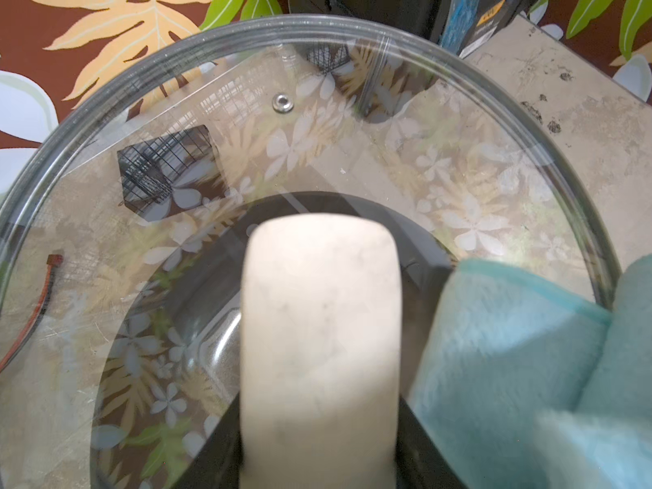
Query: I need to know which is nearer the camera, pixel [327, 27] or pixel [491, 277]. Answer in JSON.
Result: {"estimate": "pixel [491, 277]"}
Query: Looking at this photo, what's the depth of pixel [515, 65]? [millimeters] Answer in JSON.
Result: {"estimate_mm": 424}
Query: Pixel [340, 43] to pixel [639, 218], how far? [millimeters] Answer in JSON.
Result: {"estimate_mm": 450}
